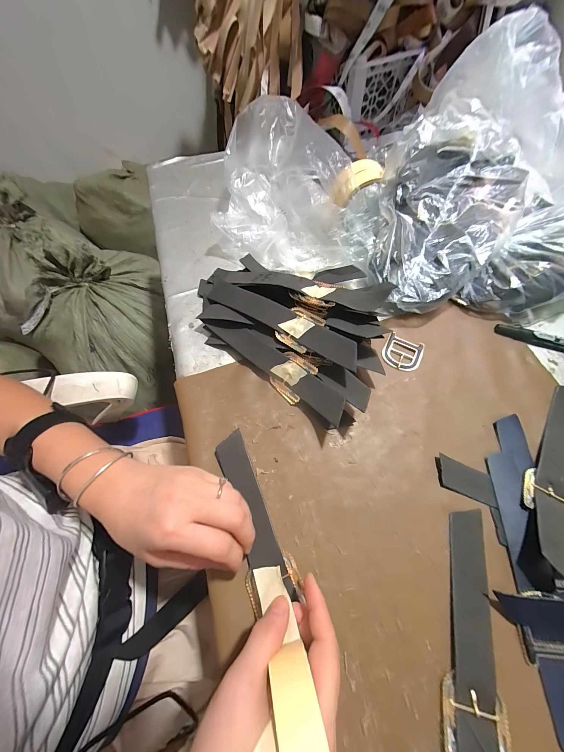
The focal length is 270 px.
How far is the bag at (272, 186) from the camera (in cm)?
42.9
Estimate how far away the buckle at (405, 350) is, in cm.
35.2
